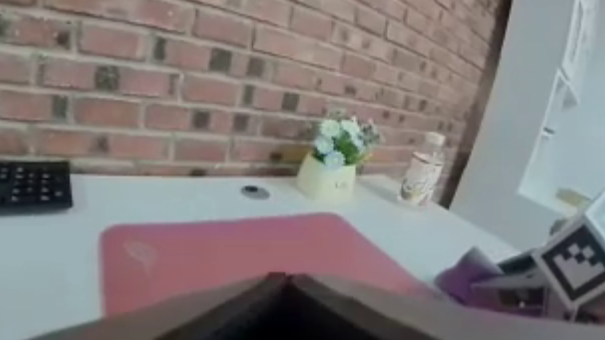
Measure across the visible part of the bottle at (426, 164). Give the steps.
Actual size ≈ 17.4 cm
Opposite edges: (409, 205), (439, 135)
Size in pixels = √((439 − 409)² + (205 − 135)²) = 76 px
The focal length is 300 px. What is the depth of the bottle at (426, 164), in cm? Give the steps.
Depth = focal length × actual size ÷ size in pixels = 300 × 17.4 ÷ 76 = 68.7 cm
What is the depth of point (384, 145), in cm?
91.9
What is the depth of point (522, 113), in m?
1.03
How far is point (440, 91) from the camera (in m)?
1.02
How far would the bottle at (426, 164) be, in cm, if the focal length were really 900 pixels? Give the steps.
Depth = focal length × actual size ÷ size in pixels = 900 × 17.4 ÷ 76 = 206.1 cm
